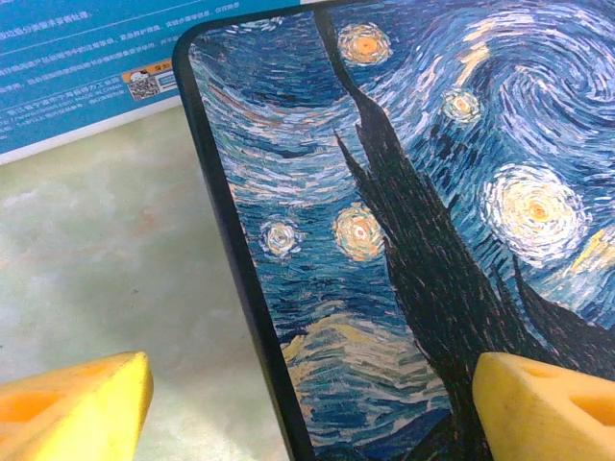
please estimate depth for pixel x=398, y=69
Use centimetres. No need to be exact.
It's roughly 12 centimetres from the lens.
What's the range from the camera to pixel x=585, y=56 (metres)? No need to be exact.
About 0.13 metres.
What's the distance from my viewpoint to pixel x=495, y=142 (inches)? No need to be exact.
The camera is 4 inches from pixel x=495, y=142.
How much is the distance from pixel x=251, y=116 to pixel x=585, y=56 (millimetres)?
115 millimetres or so.
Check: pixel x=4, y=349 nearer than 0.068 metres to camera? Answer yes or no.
no
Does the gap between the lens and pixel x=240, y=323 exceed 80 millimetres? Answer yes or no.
yes
